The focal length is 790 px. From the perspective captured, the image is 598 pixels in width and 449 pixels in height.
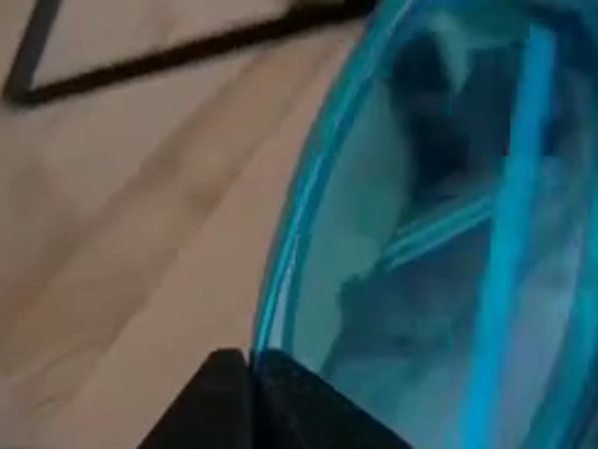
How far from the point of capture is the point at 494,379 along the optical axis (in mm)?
167

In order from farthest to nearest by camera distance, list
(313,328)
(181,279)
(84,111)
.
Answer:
(181,279)
(84,111)
(313,328)

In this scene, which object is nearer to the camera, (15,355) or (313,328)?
(313,328)

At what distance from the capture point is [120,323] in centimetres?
36.3

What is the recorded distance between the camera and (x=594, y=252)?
187 mm

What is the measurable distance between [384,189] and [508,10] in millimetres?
43

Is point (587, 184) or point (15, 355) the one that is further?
point (15, 355)

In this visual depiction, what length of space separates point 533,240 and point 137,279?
0.788ft

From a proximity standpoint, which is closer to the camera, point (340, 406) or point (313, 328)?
point (340, 406)

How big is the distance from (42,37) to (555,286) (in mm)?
242

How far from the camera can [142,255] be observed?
14.97 inches

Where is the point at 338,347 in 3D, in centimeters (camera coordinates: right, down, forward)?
(0.6, 2.1, 13.7)

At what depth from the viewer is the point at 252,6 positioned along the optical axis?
483 mm

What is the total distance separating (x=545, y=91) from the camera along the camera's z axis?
0.548 ft

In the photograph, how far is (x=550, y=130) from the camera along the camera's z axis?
0.170 m

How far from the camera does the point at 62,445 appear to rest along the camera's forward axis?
328 millimetres

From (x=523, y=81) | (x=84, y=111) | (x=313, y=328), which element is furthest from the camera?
(x=84, y=111)

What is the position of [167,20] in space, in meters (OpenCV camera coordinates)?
(-0.069, -0.106, 0.408)

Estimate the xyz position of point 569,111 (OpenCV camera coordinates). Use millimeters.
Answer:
(55, -23, 173)

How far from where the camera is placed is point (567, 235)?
180 millimetres

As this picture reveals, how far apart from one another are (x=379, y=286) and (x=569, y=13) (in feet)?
0.223

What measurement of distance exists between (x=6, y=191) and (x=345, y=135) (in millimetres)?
218

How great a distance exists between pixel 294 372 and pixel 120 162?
11.46 inches
